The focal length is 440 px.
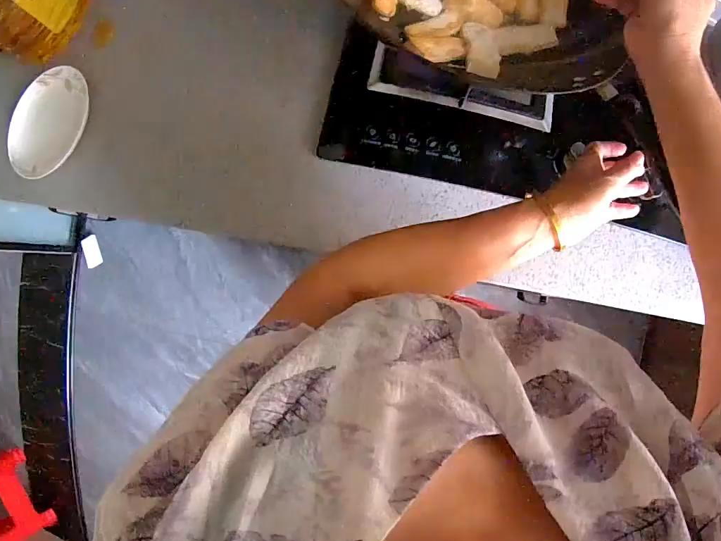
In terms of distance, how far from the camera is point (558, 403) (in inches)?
8.57

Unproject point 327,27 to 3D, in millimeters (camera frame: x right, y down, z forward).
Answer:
(-49, -328, 524)

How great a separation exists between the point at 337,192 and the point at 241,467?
0.387 metres

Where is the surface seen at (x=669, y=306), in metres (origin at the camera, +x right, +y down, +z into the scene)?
(0.447, 0.050, 0.515)

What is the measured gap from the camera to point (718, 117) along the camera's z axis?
20.2cm

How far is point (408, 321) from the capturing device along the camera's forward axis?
0.268 meters

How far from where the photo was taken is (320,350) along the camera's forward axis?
0.792 ft

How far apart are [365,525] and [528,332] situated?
18.4cm

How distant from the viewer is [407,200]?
20.12 inches

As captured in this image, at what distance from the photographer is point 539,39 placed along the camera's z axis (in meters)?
0.436

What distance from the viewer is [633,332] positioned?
50.75 inches

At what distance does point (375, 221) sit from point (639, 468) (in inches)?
15.58

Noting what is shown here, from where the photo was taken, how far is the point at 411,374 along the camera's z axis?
22.3 centimetres

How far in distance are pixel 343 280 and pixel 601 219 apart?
25.9cm

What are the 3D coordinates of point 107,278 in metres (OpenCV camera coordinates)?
(-0.887, 0.022, 1.339)

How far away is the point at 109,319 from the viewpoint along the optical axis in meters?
1.327

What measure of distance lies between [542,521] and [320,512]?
0.095 meters

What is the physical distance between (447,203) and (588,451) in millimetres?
370
